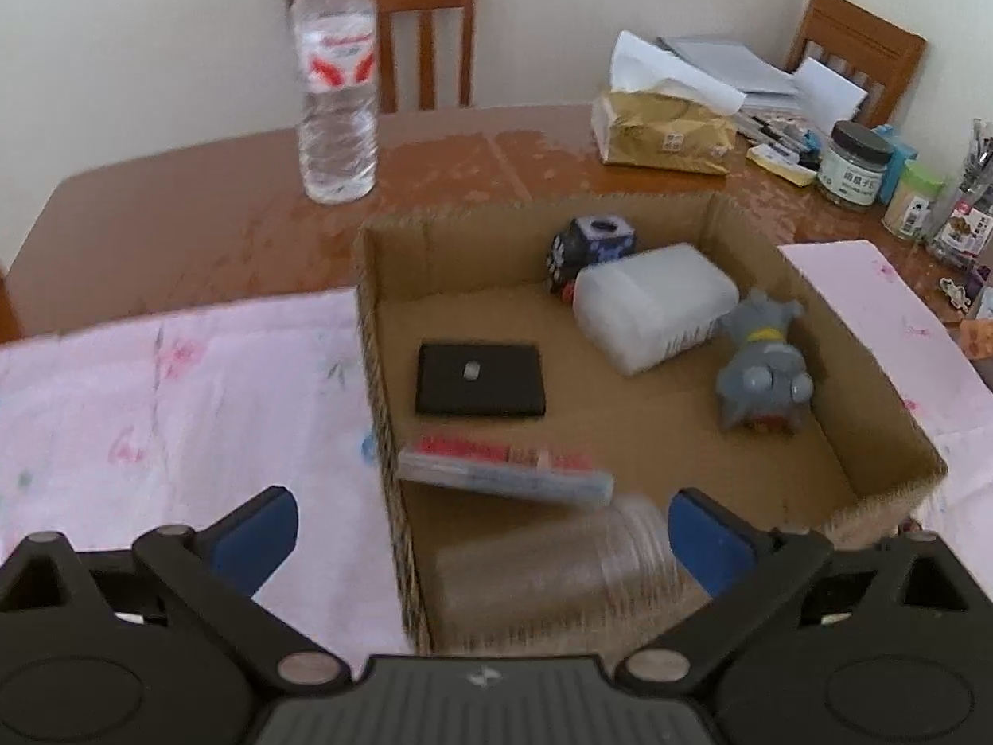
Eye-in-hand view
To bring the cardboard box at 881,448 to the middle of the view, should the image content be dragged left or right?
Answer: Left.
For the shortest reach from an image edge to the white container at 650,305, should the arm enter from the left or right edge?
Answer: Right.
